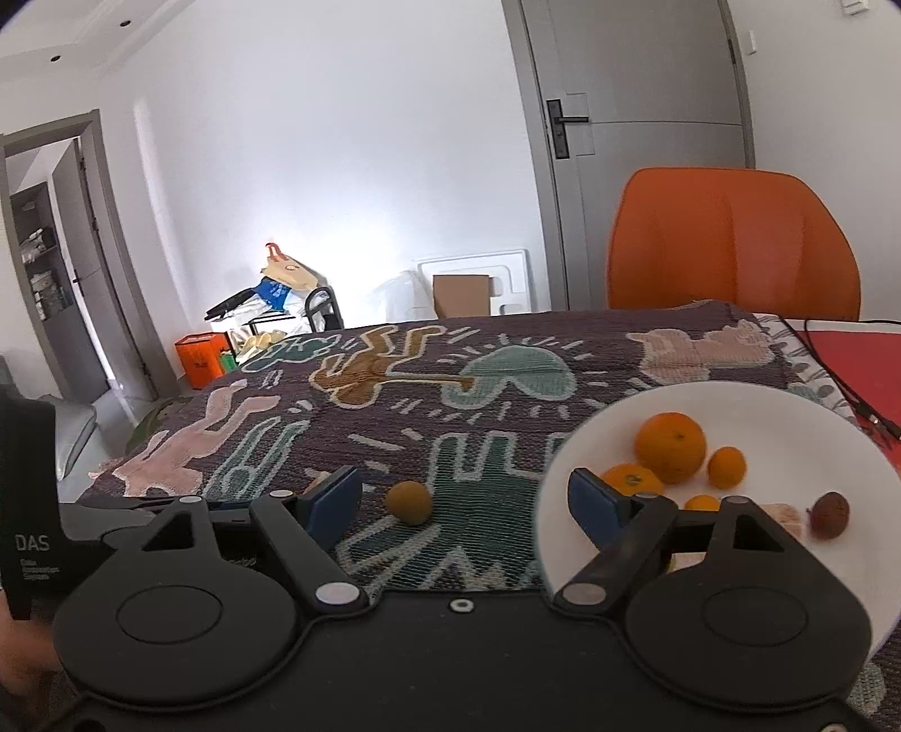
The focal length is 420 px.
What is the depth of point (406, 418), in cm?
34.3
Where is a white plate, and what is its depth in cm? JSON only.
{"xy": [802, 453], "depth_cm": 18.8}
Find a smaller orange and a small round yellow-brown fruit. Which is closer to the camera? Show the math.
Smaller orange: at (727, 466), depth: about 19.8 cm
Small round yellow-brown fruit: at (408, 499), depth: about 23.6 cm
Compare the depths: 19.8 < 23.6
Answer: smaller orange
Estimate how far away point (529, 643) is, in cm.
4.7
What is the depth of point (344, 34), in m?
1.315
